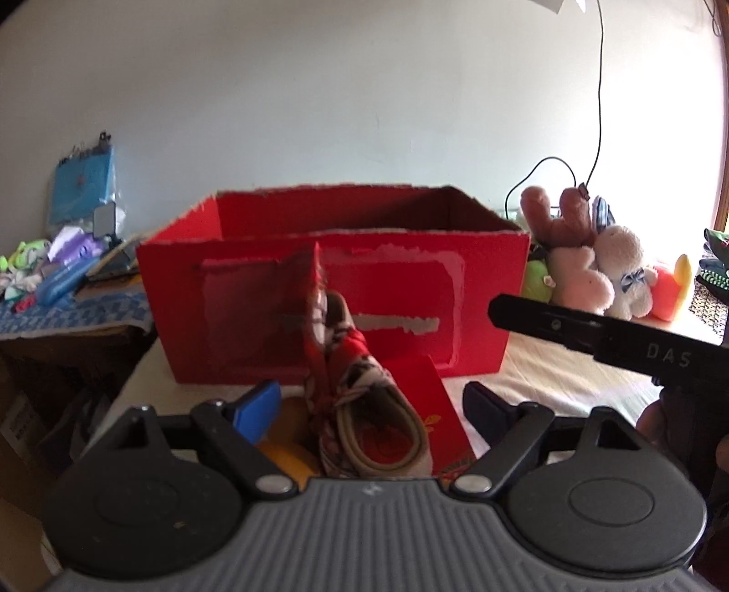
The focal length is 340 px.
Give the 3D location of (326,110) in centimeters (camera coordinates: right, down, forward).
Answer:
(-10.7, -41.9, 65.0)

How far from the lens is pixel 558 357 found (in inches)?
11.64

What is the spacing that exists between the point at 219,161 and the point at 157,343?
549 millimetres

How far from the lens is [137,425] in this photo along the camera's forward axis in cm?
7.6

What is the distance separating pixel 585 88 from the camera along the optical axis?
0.601m

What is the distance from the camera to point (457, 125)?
0.672 m

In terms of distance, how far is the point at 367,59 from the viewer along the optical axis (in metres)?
0.593

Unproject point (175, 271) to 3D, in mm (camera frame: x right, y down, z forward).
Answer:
(-137, -22, 204)

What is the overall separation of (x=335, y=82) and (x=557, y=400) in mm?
710

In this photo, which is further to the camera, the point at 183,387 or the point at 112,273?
the point at 112,273

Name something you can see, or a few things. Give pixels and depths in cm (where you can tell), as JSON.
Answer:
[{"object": "red box", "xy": [395, 284], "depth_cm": 23.3}, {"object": "small patterned shoe", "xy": [365, 401]}]

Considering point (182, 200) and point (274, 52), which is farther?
point (182, 200)

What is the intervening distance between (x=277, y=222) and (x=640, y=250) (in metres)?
0.414

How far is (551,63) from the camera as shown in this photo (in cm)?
57.8

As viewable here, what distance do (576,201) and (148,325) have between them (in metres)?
0.541

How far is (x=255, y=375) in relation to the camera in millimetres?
249

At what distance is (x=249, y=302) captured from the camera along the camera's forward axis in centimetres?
21.9
